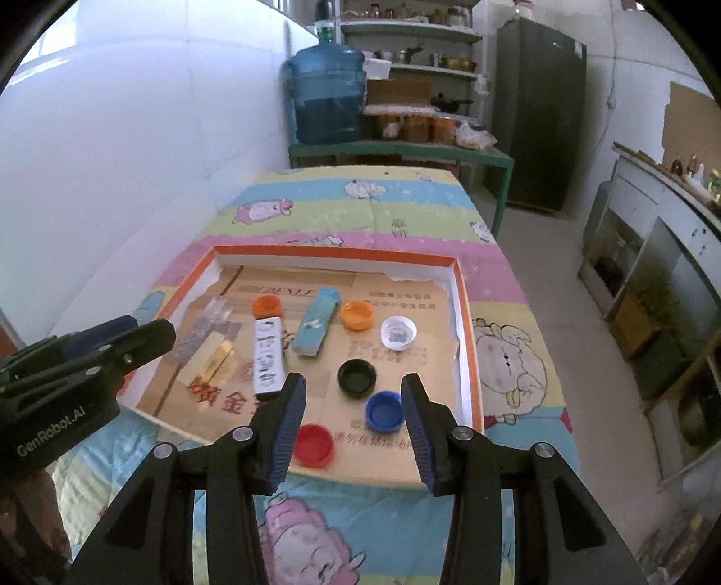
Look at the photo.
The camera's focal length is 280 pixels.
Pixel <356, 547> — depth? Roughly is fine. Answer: About 13 cm from the camera.
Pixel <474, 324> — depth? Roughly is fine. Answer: About 26 cm from the camera.
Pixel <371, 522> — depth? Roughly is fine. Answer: About 14 cm from the camera.
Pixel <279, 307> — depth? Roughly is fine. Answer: About 26 cm from the camera.
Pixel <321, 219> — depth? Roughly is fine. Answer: About 42 cm from the camera.
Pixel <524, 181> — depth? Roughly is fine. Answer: About 158 cm from the camera.
